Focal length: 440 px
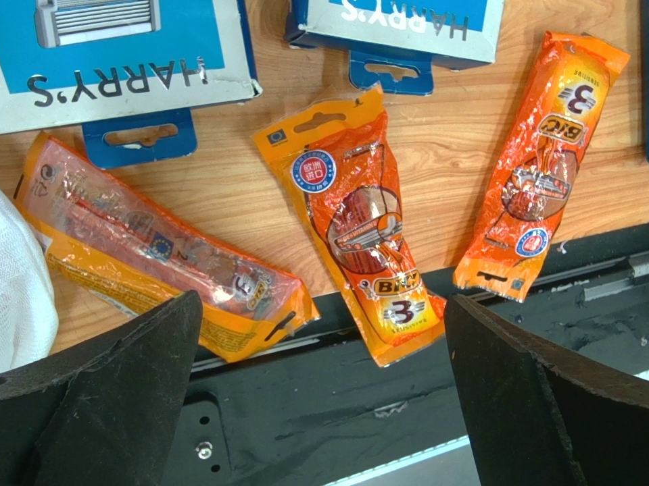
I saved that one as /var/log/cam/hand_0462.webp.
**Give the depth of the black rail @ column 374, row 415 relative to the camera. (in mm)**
About 330 mm.

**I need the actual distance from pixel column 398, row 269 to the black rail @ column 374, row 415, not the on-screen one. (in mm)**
About 134 mm.

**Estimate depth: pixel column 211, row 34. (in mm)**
About 199 mm.

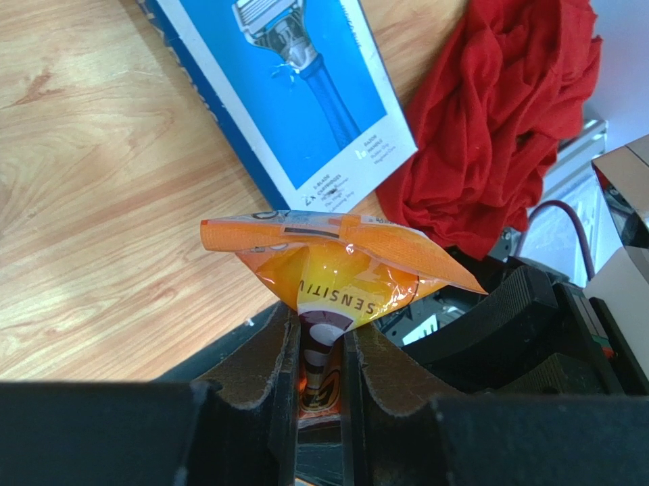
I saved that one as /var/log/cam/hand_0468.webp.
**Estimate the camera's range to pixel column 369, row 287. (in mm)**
About 109 mm.

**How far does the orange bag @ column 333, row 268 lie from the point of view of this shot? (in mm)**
About 109 mm.

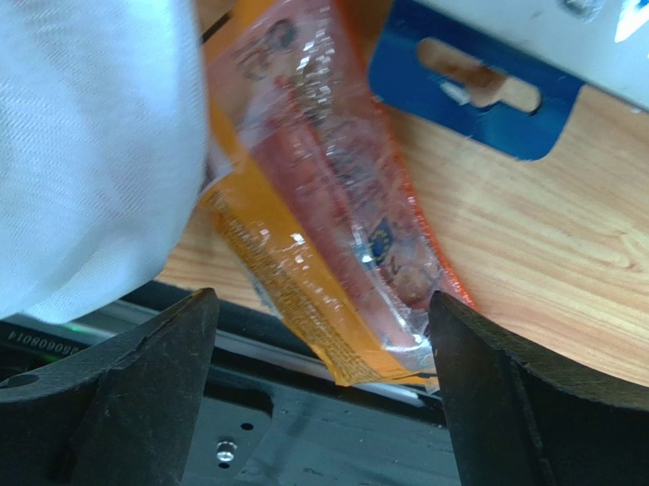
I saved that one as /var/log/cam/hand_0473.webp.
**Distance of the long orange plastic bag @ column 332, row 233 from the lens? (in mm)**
About 121 mm.

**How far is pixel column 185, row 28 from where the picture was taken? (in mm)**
About 78 mm.

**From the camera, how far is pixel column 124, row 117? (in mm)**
About 88 mm.

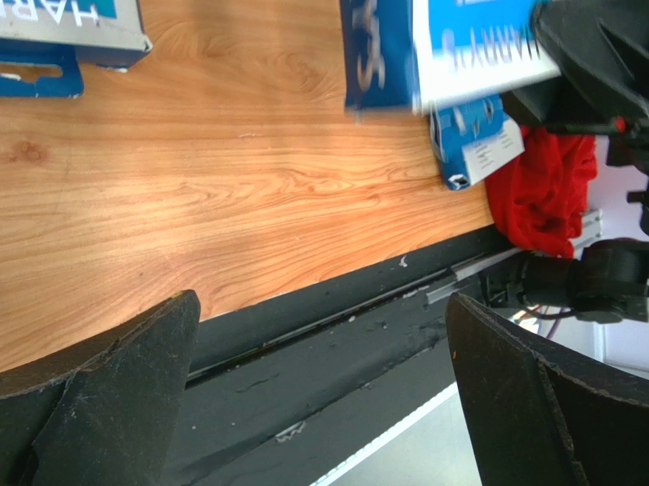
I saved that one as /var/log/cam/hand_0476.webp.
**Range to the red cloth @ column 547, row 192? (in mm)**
About 520 mm.

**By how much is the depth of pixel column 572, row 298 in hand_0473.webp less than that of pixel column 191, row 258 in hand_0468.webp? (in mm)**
133 mm.

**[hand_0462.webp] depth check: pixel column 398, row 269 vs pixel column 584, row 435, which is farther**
Pixel column 398, row 269.

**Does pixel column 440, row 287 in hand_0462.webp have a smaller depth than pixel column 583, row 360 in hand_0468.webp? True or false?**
False.

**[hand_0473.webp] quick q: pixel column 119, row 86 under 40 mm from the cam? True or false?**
False.

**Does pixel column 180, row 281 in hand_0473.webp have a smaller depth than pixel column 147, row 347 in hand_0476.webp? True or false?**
False.

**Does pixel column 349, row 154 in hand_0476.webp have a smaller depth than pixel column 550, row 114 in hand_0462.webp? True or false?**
False.

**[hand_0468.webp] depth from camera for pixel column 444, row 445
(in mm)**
About 31 mm.

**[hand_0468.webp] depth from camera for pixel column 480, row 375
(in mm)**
About 162 mm.

